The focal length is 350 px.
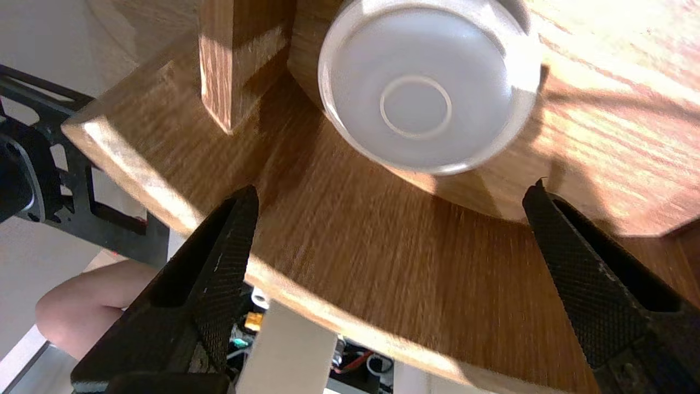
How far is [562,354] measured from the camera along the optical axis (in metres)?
0.181

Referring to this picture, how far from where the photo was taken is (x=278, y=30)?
0.165 metres

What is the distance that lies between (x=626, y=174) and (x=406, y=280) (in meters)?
0.131

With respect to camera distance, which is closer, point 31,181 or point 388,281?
point 388,281

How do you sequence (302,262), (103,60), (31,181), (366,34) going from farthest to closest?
(103,60), (31,181), (302,262), (366,34)

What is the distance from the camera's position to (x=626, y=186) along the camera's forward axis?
7.59 inches

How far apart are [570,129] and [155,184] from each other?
19.1cm

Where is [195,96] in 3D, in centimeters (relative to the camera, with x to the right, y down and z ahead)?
(-6.4, -4.3, 14.4)

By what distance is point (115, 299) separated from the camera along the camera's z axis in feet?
2.889

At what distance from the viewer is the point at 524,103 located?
4.69 inches

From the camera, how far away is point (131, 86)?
0.126 m

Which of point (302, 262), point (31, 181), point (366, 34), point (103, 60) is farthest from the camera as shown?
point (103, 60)

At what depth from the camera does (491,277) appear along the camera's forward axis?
207 mm

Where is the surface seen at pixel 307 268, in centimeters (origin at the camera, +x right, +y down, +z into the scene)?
(-2.1, 3.1, 16.4)

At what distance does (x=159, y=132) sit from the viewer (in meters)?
0.129

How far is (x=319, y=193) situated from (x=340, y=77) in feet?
0.236

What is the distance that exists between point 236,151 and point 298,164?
0.036m

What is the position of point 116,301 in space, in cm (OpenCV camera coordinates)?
(-59.4, 25.0, 88.3)

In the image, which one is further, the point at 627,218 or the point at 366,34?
the point at 627,218

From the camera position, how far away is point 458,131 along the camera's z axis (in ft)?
0.423

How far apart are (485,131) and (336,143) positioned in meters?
0.099

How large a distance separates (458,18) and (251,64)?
0.285ft
